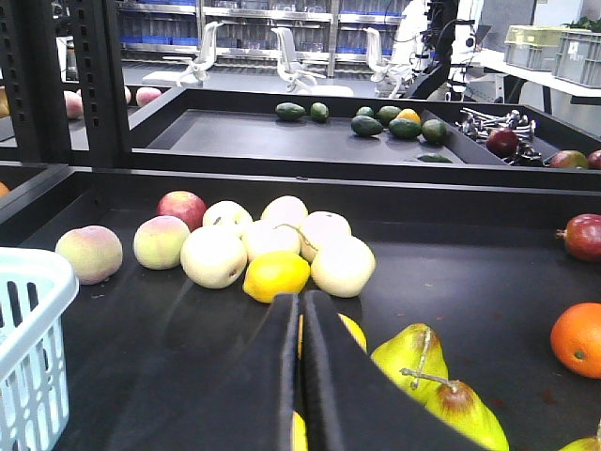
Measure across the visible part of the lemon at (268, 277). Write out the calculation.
Physical span ≈ 8.7 cm
Opposite edges: (243, 287), (307, 263)
Span in pixels = √((307 − 243)² + (287 − 263)²) = 68 px
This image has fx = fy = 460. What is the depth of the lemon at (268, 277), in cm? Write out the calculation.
Distance from the camera = focal length × physical span ÷ span in pixels = 460 × 8.7 ÷ 68 = 58.9 cm
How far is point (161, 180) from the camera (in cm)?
81.6
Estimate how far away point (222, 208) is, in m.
0.696
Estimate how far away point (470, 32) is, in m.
2.179
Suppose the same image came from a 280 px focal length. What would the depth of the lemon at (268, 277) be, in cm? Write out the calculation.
Distance from the camera = focal length × physical span ÷ span in pixels = 280 × 8.7 ÷ 68 = 35.8 cm
